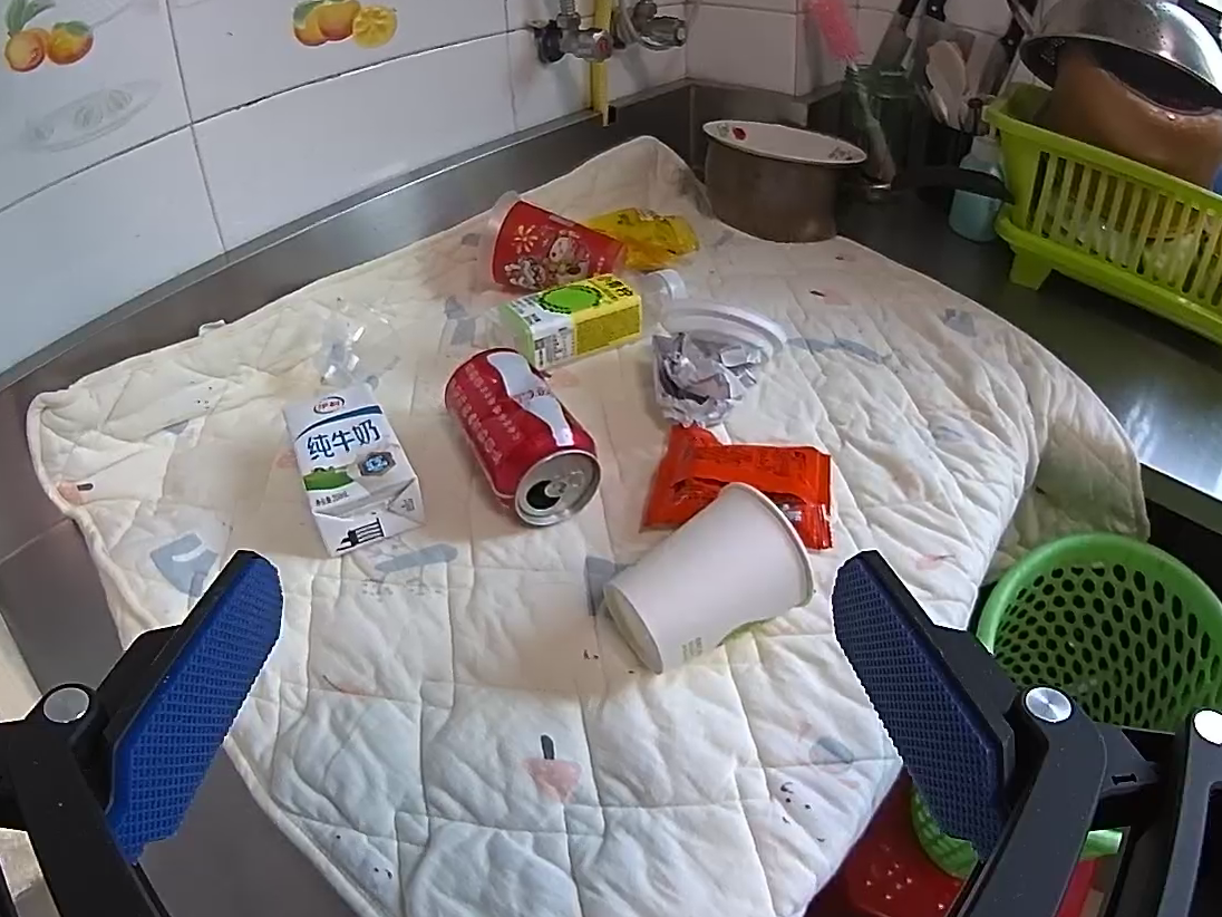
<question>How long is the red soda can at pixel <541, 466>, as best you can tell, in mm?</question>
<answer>The actual length of the red soda can at pixel <541, 466> is close to 117 mm.</answer>
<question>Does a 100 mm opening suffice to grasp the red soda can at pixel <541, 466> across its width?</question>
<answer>Yes.</answer>
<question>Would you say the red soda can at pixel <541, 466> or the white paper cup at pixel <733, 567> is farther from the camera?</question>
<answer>Between the white paper cup at pixel <733, 567> and the red soda can at pixel <541, 466>, the one that lies farther from the camera is the red soda can.</answer>
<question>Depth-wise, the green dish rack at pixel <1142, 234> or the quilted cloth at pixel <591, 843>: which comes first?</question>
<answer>For the green dish rack at pixel <1142, 234> versus the quilted cloth at pixel <591, 843>, closer to the camera is the quilted cloth.</answer>
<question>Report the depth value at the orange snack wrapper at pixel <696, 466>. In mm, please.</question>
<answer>The orange snack wrapper at pixel <696, 466> is at a depth of 391 mm.</answer>
